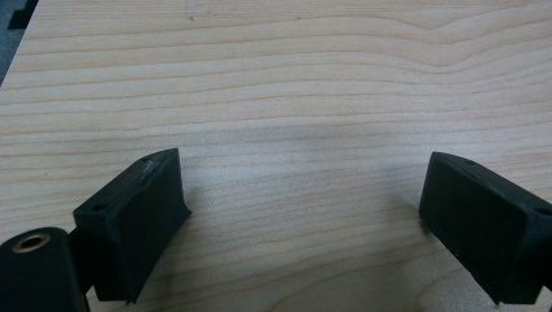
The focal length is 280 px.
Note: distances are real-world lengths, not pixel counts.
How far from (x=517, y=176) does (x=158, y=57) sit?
0.159 meters

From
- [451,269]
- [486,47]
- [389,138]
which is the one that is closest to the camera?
[451,269]

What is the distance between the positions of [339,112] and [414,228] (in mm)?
53

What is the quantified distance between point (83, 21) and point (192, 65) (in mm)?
65

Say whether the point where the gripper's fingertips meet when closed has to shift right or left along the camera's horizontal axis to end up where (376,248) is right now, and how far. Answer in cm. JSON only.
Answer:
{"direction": "right", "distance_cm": 2.5}

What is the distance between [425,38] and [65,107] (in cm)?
16.9

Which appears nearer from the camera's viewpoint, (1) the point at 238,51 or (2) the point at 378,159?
(2) the point at 378,159

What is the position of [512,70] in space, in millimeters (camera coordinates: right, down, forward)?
(110, -40, 130)

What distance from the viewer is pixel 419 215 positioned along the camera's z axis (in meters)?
0.100

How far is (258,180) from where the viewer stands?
4.19 inches

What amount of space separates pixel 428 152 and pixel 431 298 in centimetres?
5.3

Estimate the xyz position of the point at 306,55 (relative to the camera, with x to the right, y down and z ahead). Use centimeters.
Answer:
(1.4, -4.8, 13.3)

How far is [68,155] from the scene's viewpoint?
0.110 meters

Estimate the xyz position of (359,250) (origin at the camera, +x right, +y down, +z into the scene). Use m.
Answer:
(0.028, 0.032, 0.095)

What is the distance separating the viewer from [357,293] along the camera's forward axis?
0.293ft

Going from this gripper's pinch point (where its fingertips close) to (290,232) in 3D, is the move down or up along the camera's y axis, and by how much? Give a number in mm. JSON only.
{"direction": "down", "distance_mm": 19}

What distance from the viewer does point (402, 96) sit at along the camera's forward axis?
12.3 cm

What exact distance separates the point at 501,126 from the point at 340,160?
0.071 m

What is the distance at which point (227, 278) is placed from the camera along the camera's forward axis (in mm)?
91

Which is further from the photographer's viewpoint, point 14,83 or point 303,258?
point 14,83

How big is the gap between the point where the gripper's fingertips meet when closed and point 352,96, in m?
0.042

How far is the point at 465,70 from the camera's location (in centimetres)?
13.0

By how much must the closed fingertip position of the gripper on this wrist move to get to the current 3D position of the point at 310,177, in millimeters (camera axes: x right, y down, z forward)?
(3, 1, -7)

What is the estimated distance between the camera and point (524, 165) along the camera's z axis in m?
0.109

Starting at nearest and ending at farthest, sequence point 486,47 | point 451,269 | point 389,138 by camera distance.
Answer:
point 451,269 < point 389,138 < point 486,47

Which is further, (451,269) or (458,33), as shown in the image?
(458,33)

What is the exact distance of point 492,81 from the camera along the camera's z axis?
5.01 inches
